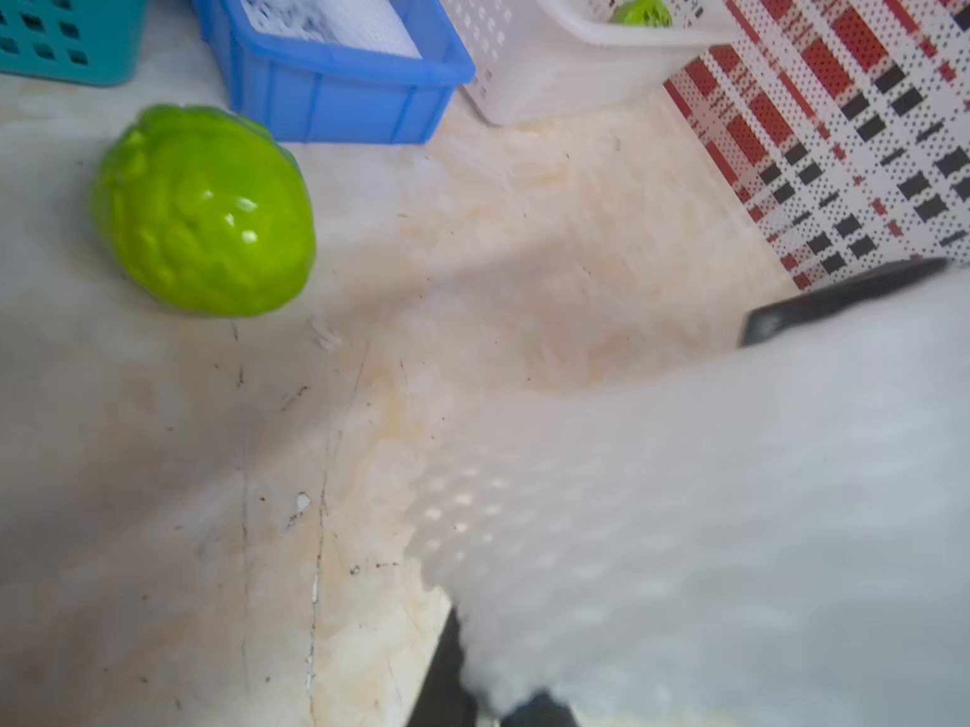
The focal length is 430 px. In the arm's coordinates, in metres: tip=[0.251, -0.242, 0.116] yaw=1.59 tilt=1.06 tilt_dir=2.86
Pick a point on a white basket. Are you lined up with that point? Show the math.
White basket: at (557, 61)
Spot straight below the gripper: (368, 619)
Error right in the picture: about 0.062 m
Error up in the picture: about 0.302 m
Picture right, in the arm's axes = (cos(yaw), sin(yaw)) = (cos(1.59), sin(1.59)) = (-0.019, 1.000)
Picture up, in the arm's axes = (-sin(yaw), cos(yaw)) = (-1.000, -0.019)
Move = error right * picture right + error up * picture up = 0.062 * (-0.019, 1.000) + 0.302 * (-1.000, -0.019) = (-0.303, 0.056) m
Target = tip + move = (0.251, -0.242) + (-0.303, 0.056) = (-0.052, -0.186) m
Distance to move = sqrt((-0.303)^2 + 0.056^2) = 0.308 m
Lined up (within 0.02 m)? 0.308 >= 0.02, so no
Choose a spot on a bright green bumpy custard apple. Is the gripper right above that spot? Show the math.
Bright green bumpy custard apple: at (201, 208)
Spot straight below the gripper: (368, 619)
Error right in the picture: about -0.089 m
Error up in the picture: about 0.112 m
Picture right, in the arm's axes = (cos(yaw), sin(yaw)) = (cos(1.59), sin(1.59)) = (-0.019, 1.000)
Picture up, in the arm's axes = (-sin(yaw), cos(yaw)) = (-1.000, -0.019)
Move = error right * picture right + error up * picture up = -0.089 * (-0.019, 1.000) + 0.112 * (-1.000, -0.019) = (-0.110, -0.091) m
Target = tip + move = (0.251, -0.242) + (-0.110, -0.091) = (0.141, -0.333) m
Distance to move = sqrt((-0.110)^2 + (-0.091)^2) = 0.143 m
Lined up (within 0.02 m)? 0.143 >= 0.02, so no
